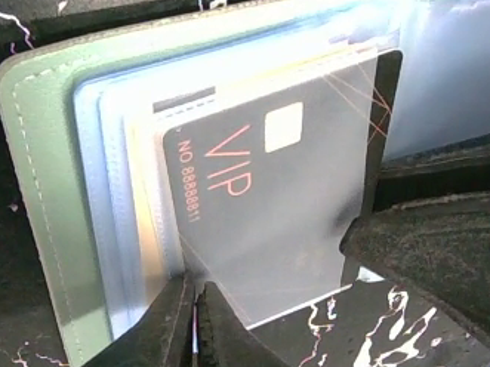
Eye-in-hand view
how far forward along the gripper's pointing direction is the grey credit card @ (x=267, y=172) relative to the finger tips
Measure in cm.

0.9 centimeters.

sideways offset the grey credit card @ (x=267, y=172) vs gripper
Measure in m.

0.017 meters to the right.

